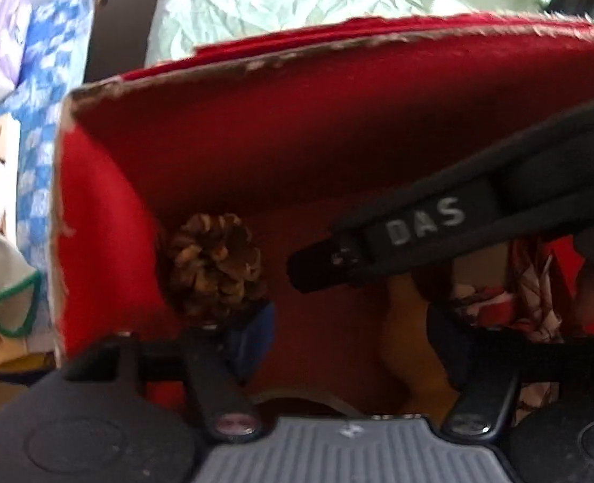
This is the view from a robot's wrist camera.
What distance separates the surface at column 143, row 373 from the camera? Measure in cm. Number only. 8.7
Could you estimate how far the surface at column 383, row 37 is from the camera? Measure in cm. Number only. 12.5
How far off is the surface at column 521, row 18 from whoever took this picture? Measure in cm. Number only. 13.2
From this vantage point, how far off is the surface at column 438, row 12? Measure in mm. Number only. 313
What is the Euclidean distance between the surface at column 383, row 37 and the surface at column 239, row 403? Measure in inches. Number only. 4.9
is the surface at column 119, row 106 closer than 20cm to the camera Yes
